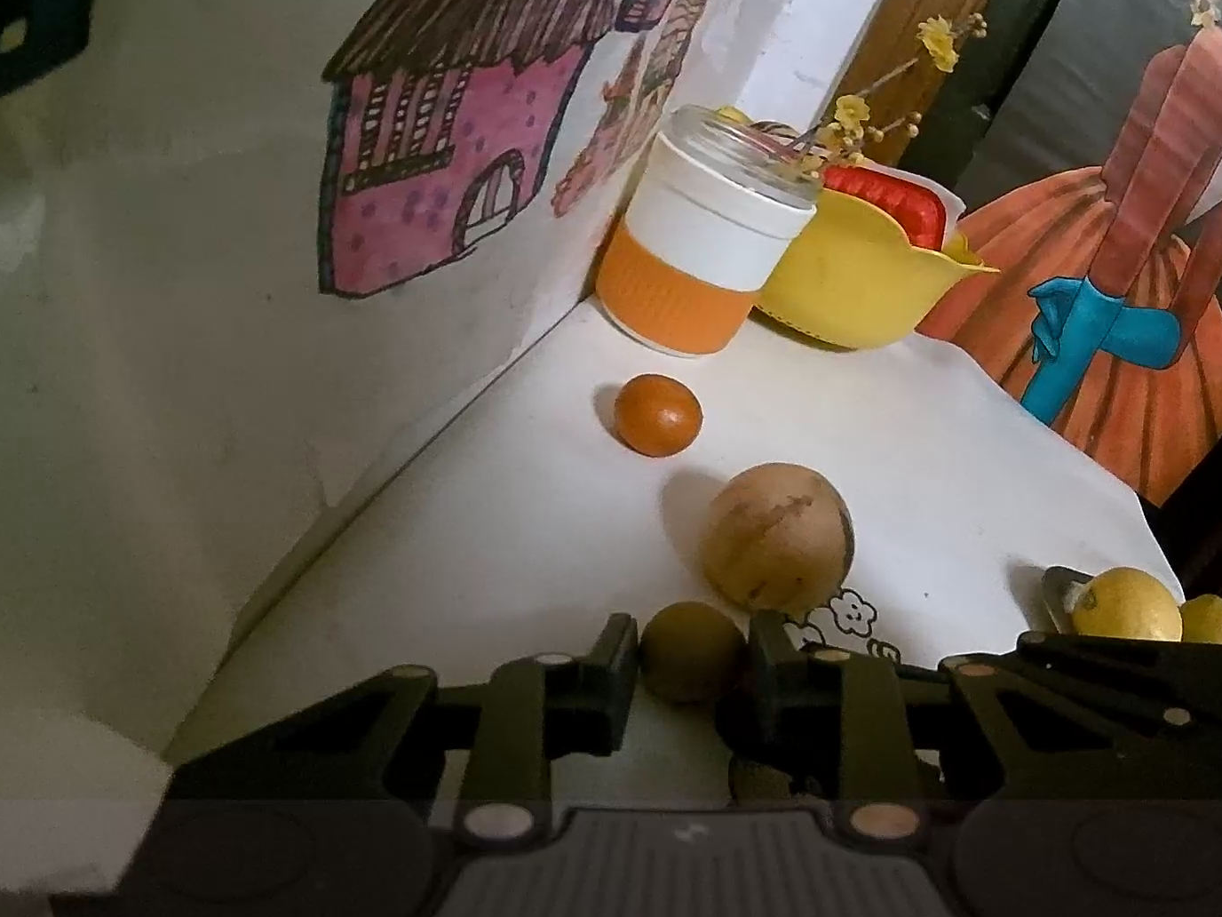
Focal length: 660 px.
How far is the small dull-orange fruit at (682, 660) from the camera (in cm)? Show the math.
Real span ≈ 2.7 cm
Endpoints: (664, 701), (709, 605)
Span in pixels = √((709 - 664)² + (701 - 605)²) = 106 px
Distance from the camera = focal length × real span / span in pixels = 660 × 2.7 / 106 = 16.8 cm
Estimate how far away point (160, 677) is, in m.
0.085
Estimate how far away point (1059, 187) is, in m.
0.656
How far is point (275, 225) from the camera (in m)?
0.076
